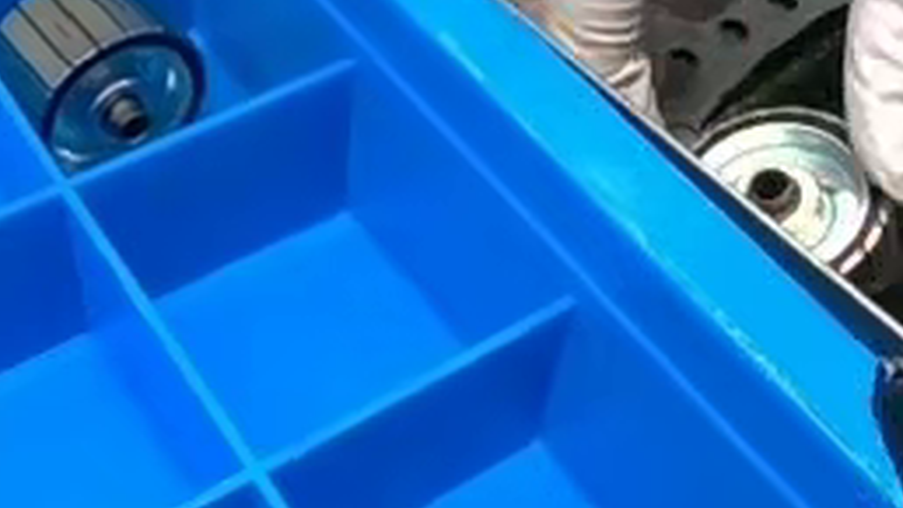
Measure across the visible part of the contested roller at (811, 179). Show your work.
True span ≈ 3.1 cm
Opposite edges: (739, 118), (878, 236)
Apparent span = √((878 − 739)² + (236 − 118)²) = 182 px
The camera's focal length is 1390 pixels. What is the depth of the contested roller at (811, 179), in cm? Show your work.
Depth = focal length × true span / apparent span = 1390 × 3.1 / 182 = 23.7 cm
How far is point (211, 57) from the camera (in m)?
0.264
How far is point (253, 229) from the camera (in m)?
0.233
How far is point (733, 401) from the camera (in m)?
0.163
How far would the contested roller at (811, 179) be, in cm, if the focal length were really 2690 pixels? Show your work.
Depth = focal length × true span / apparent span = 2690 × 3.1 / 182 = 45.8 cm
